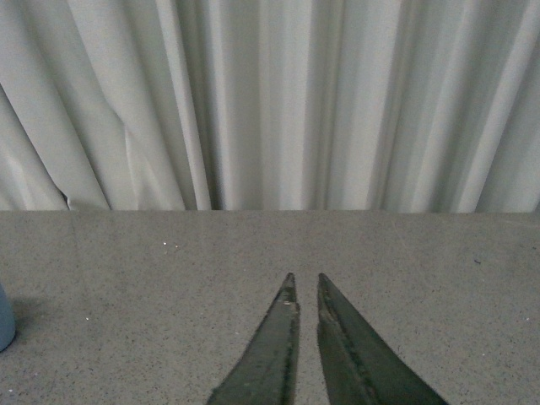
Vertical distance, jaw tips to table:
0.287 m.
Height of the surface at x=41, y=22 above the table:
0.342 m.
